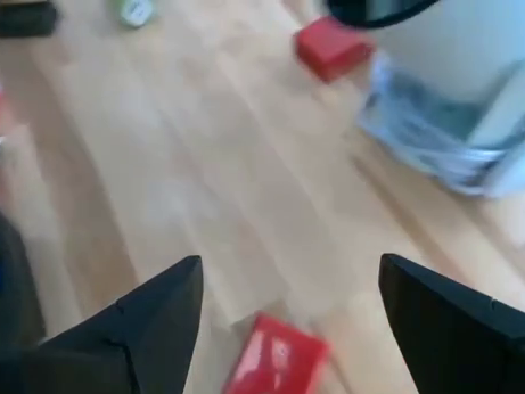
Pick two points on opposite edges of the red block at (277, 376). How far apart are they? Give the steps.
Real size ≈ 4.1 cm
Edge pixels: (239, 360), (312, 391)
Size in the image = sqrt((312 - 239)^2 + (391 - 360)^2) = 79 px
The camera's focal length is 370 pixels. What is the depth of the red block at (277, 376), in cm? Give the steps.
Depth = focal length * real size / size in the image = 370 * 4.1 / 79 = 19.2 cm
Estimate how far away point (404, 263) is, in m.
0.097
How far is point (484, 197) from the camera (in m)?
0.255
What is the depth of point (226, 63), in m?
0.330
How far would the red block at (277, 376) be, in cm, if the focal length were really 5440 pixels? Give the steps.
Depth = focal length * real size / size in the image = 5440 * 4.1 / 79 = 282.3 cm
